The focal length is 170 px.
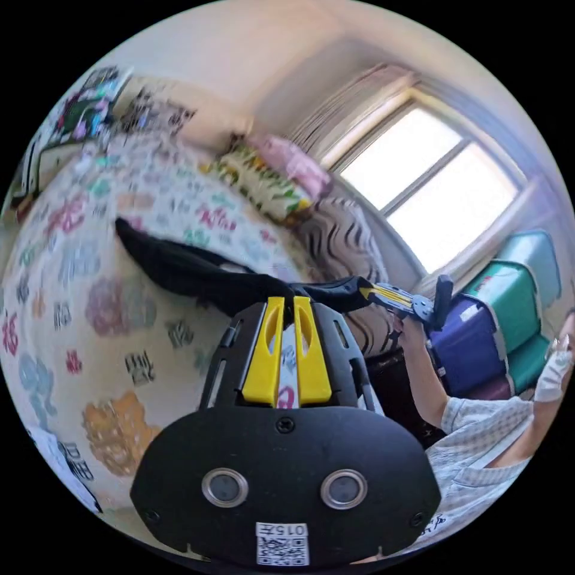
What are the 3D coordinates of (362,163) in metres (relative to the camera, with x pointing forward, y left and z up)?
(1.676, -0.939, 1.670)

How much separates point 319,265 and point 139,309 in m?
1.305

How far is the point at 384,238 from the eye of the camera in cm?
142.5

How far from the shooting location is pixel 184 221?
2.279 feet

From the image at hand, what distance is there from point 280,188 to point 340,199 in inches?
21.21

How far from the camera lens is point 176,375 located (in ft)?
1.202

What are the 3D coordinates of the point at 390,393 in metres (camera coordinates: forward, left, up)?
(0.807, -0.613, -0.612)

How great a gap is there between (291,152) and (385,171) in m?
1.164

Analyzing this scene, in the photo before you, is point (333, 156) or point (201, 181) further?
point (333, 156)

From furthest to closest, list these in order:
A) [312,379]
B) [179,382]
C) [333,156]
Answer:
[333,156], [179,382], [312,379]

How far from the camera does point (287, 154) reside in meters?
1.302

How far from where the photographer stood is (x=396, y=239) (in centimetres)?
143.8

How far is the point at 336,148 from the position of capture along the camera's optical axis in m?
1.583

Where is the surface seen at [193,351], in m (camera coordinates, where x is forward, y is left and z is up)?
(0.437, 0.286, -0.174)

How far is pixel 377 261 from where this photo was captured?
3.687 ft

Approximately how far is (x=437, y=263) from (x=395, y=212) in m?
0.738

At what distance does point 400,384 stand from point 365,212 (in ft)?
5.059

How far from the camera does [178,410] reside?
315mm

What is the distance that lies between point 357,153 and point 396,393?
8.519 ft

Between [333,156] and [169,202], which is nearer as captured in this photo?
[169,202]

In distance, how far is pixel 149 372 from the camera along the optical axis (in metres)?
0.318

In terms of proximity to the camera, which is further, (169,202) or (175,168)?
(175,168)

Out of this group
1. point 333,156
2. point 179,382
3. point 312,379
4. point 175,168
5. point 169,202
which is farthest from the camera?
point 333,156
